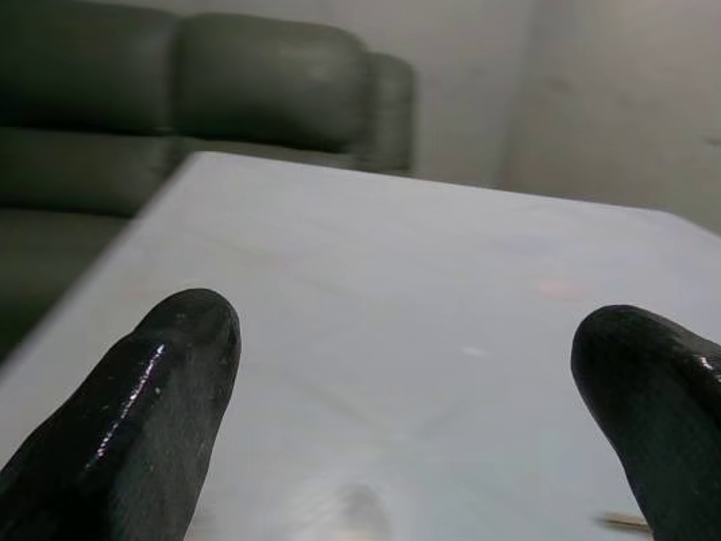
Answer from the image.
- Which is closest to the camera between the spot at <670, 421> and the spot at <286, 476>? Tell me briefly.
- The spot at <670, 421>, I think.
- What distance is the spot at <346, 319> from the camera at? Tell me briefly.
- 38.9 cm or so.
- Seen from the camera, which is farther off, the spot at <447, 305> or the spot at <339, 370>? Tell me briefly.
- The spot at <447, 305> lies farther out.
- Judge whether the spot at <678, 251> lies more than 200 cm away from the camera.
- nope
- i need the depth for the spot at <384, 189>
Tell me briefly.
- 88.6 cm or so.
